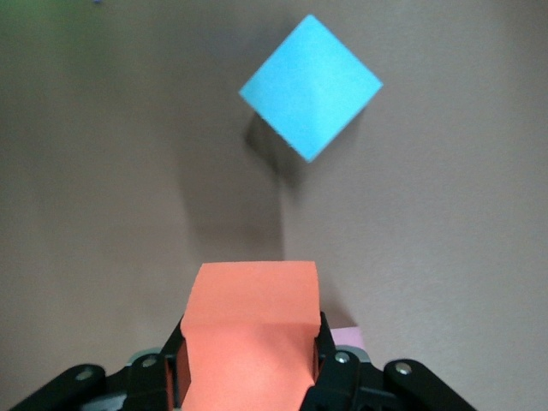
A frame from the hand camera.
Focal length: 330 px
When painting this scene from back to front, would the blue block at 312,86 be painted after the orange block at 250,324?
no

In a re-render with exponential distance fog, which would show weaker contrast, the orange block at 250,324 or the blue block at 312,86?
the blue block

Reading the image from its top edge downward, does the orange block at 250,324 come after the blue block at 312,86?
yes

